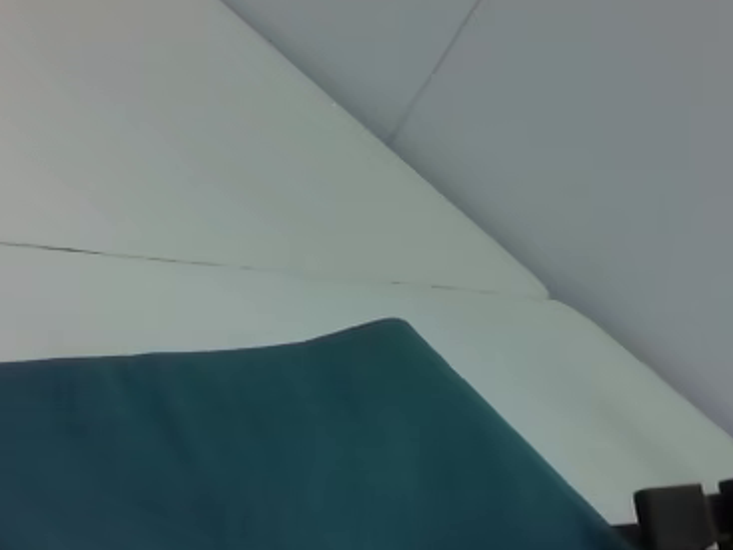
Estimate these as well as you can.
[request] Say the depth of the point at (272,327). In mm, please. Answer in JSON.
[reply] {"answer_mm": 520}
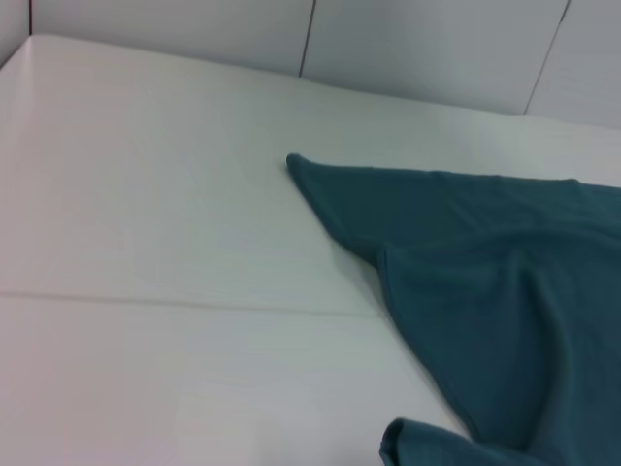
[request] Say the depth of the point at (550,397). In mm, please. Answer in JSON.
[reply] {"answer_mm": 357}
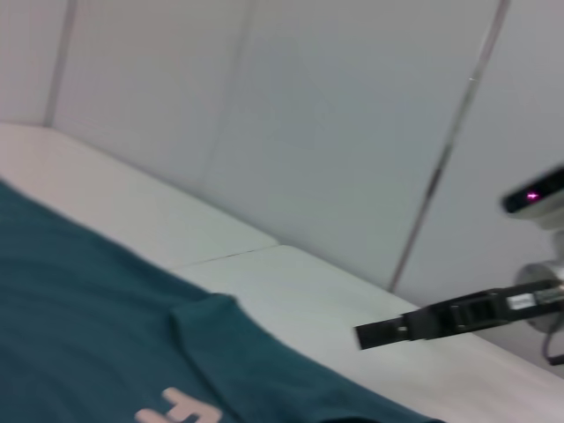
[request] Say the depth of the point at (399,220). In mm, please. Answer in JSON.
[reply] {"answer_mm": 812}
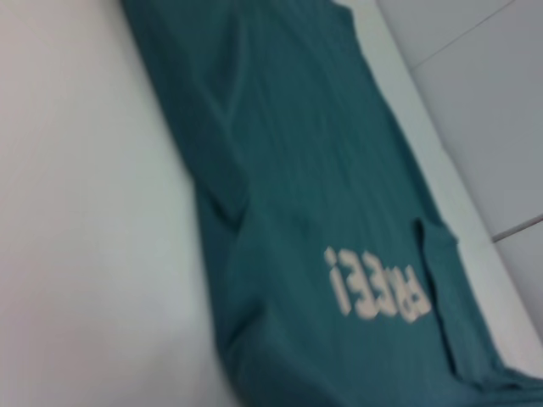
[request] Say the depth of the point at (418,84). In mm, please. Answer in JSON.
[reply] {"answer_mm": 1025}
